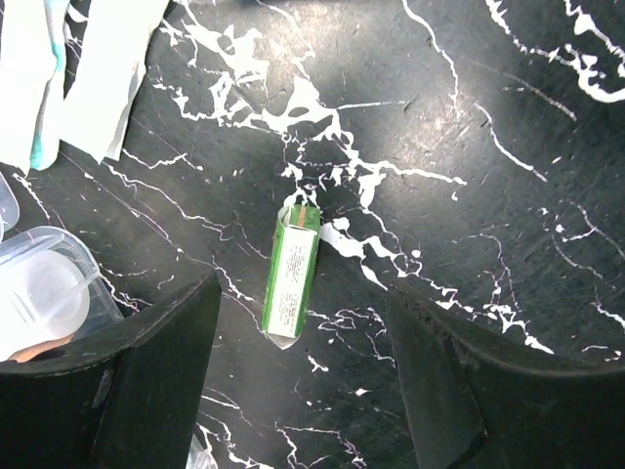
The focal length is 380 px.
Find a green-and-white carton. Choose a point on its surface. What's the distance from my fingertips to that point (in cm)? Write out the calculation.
Where the fingertips would meet: at (300, 286), depth ~ 14.9 cm
Green-and-white carton: at (296, 239), depth ~ 16.6 cm
Ahead = object depth - fingertip depth = 16.6 - 14.9 = 1.7 cm
Right of the fingertips ~ -0.2 cm
Down from the fingertips ~ -1.8 cm
Total distance = sqrt(ahead**2 + right**2 + down**2) = sqrt(1.7**2 + (-0.2)**2 + (-1.8)**2) = 2.5 cm
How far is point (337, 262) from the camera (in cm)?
20.7
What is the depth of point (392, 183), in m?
0.189
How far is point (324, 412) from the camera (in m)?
0.247
